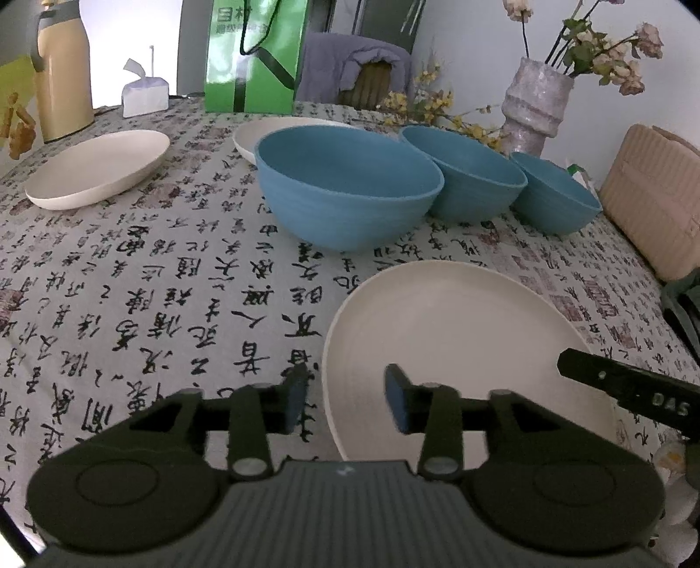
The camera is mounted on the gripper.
the spot at 147,111 range from camera ... 509 mm
sensor-to-spot at 316,16 distance ... 3410 mm
additional distance the spot at 327,70 beyond the spot at 85,368 ... 889 mm
farther one between the spot at 428,371 and the spot at 339,286 ... the spot at 339,286
